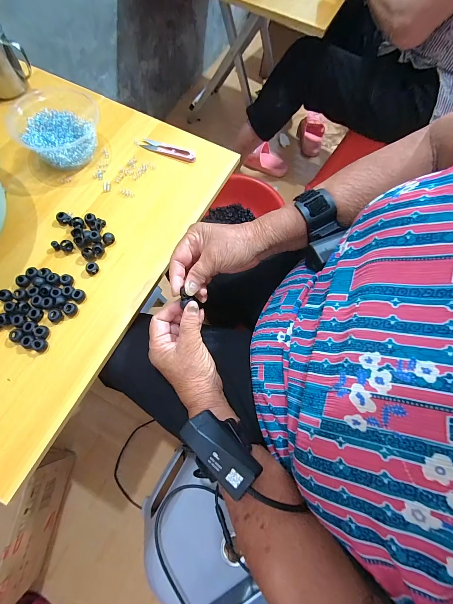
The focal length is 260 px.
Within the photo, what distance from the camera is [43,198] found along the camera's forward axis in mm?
393

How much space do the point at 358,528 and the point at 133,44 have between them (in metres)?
1.256

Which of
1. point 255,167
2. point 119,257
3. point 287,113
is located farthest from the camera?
point 255,167

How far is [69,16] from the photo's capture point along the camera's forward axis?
2.003ft

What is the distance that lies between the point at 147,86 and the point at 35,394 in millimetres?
1169

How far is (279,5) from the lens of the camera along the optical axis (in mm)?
666

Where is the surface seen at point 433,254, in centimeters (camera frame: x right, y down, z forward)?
(12.5, -2.9, 17.6)

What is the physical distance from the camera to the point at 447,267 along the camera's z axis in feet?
0.552

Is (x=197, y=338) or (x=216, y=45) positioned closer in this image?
(x=197, y=338)

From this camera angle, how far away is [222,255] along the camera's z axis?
11.96 inches

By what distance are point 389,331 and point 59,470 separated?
0.798 metres

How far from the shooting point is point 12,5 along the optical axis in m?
0.506

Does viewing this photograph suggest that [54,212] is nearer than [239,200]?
Yes

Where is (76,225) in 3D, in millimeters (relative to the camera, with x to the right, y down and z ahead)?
(-232, -116, 377)

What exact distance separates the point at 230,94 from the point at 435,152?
1.360 meters

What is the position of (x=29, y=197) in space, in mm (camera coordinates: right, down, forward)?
(-322, -168, 394)

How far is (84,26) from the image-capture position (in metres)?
0.653

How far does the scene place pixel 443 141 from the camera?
0.899 feet

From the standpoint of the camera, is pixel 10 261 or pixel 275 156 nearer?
pixel 10 261

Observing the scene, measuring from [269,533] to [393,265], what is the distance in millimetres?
226

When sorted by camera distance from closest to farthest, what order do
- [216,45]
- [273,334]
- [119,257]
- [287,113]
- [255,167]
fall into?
[273,334]
[119,257]
[287,113]
[255,167]
[216,45]

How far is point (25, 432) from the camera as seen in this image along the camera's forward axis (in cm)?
28.4

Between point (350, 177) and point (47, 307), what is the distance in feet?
1.329
